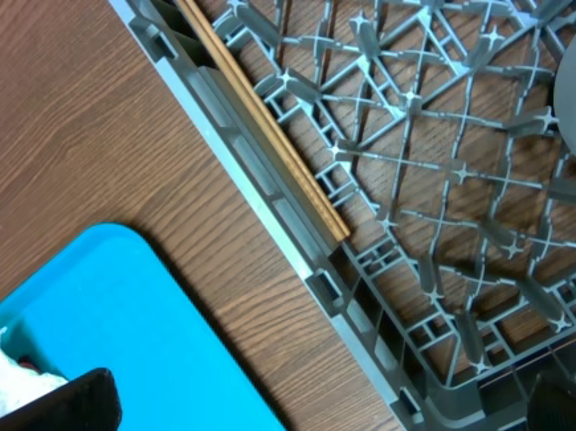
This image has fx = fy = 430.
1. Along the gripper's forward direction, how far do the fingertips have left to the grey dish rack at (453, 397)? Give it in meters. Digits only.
0.181
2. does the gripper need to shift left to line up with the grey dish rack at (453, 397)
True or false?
false
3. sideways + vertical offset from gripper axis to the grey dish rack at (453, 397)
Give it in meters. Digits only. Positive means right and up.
0.102, -0.183
